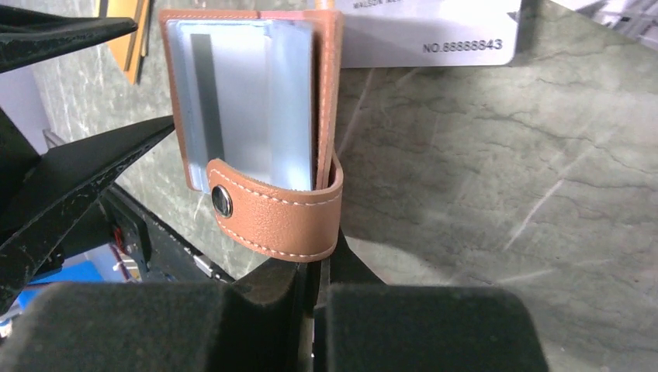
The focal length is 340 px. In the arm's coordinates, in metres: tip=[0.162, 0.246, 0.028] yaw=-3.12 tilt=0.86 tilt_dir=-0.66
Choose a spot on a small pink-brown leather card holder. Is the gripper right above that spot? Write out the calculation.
Small pink-brown leather card holder: pixel (272, 218)
Where the gripper would land: (349, 212)
Error right in the image ≈ 0.028 m, ignoring height (the point only appears left of the landing spot because of the viewpoint)
Error up in the image ≈ 0.031 m
Image right, in the arm's axes = (cos(yaw), sin(yaw)) = (cos(-3.12), sin(-3.12)) = (-1.000, -0.022)
Image up, in the arm's axes = (-sin(yaw), cos(yaw)) = (0.022, -1.000)
Move = error right × image right + error up × image up = 0.028 × (-1.000, -0.022) + 0.031 × (0.022, -1.000) = (-0.027, -0.032) m
Goal = tip + move = (0.162, 0.246) + (-0.027, -0.032) = (0.135, 0.214) m
Length of the move = √((-0.027)² + (-0.032)²) = 0.042 m
Lined up (within 0.02 m)? 0.042 ≥ 0.02, so no
